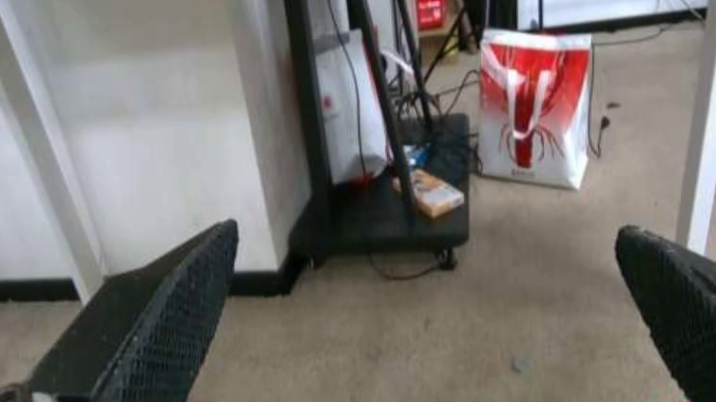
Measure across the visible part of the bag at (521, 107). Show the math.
Physical size ~ 27.7 cm
Edges: (480, 106), (589, 111)
Apparent size = sqrt((589 - 480)**2 + (111 - 106)**2) = 109 px
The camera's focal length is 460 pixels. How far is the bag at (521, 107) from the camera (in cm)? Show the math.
Depth = focal length * physical size / apparent size = 460 * 27.7 / 109 = 116.9 cm
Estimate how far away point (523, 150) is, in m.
1.22
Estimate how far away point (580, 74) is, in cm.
110.7
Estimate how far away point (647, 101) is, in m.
1.64
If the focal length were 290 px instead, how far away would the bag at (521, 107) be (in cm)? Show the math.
Depth = focal length * physical size / apparent size = 290 * 27.7 / 109 = 73.7 cm
